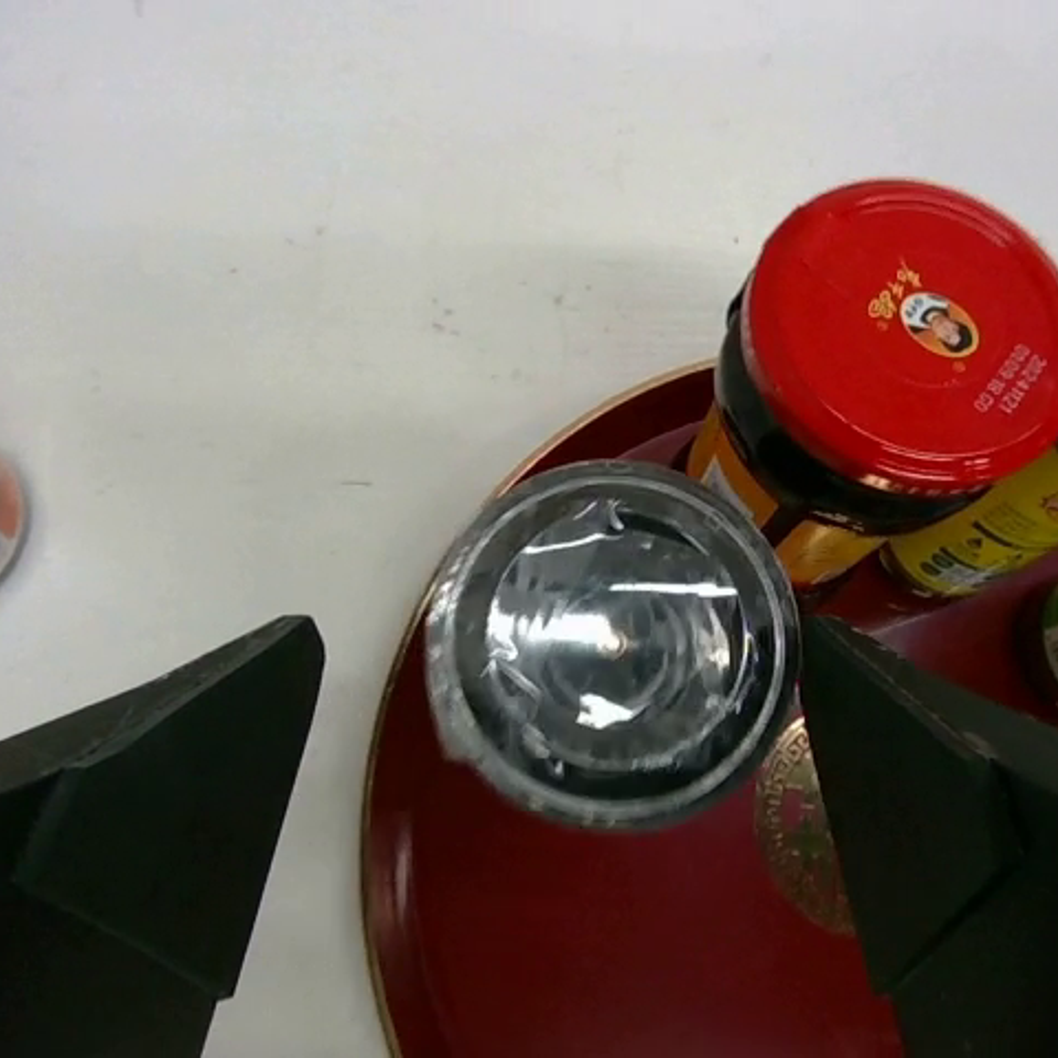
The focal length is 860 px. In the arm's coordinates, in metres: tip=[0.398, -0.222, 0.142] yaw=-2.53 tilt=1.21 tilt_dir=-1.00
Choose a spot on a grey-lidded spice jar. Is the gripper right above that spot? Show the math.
Grey-lidded spice jar: pixel (613, 616)
Where the gripper would land: (553, 636)
Offset right in the image ≈ 0.008 m
Offset up in the image ≈ 0.001 m
Image right, in the arm's axes = (cos(yaw), sin(yaw)) = (cos(-2.53), sin(-2.53)) = (-0.819, -0.574)
Image up, in the arm's axes = (-sin(yaw), cos(yaw)) = (0.574, -0.819)
Move = offset right · image right + offset up · image up = 0.008 · (-0.819, -0.574) + 0.001 · (0.574, -0.819) = (-0.006, -0.005) m
Goal = tip + move = (0.398, -0.222) + (-0.006, -0.005) = (0.392, -0.227) m
Distance to move = √((-0.006)² + (-0.005)²) = 0.008 m
Lined up (within 0.02 m)? 0.008 < 0.02, so yes
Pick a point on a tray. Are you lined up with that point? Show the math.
Tray: pixel (525, 935)
Where the gripper would land: (553, 636)
Offset right in the image ≈ -0.001 m
Offset up in the image ≈ -0.060 m
Image right, in the arm's axes = (cos(yaw), sin(yaw)) = (cos(-2.53), sin(-2.53)) = (-0.819, -0.574)
Image up, in the arm's axes = (-sin(yaw), cos(yaw)) = (0.574, -0.819)
Move = offset right · image right + offset up · image up = -0.001 · (-0.819, -0.574) + (-0.060) · (0.574, -0.819) = (-0.034, 0.050) m
Goal = tip + move = (0.398, -0.222) + (-0.034, 0.050) = (0.364, -0.172) m
Distance to move = √((-0.034)² + 0.050²) = 0.060 m
Lined up (within 0.02 m)? 0.060 ≥ 0.02, so no
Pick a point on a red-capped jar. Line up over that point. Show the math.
Red-capped jar: pixel (902, 358)
Where the gripper would land: (553, 636)
Offset right in the image ≈ 0.063 m
Offset up in the image ≈ 0.050 m
Image right, in the arm's axes = (cos(yaw), sin(yaw)) = (cos(-2.53), sin(-2.53)) = (-0.819, -0.574)
Image up, in the arm's axes = (-sin(yaw), cos(yaw)) = (0.574, -0.819)
Move = offset right · image right + offset up · image up = 0.063 · (-0.819, -0.574) + 0.050 · (0.574, -0.819) = (-0.023, -0.077) m
Goal = tip + move = (0.398, -0.222) + (-0.023, -0.077) = (0.375, -0.299) m
Distance to move = √((-0.023)² + (-0.077)²) = 0.080 m
Lined up to begin with (within 0.02 m)? 0.080 ≥ 0.02, so no
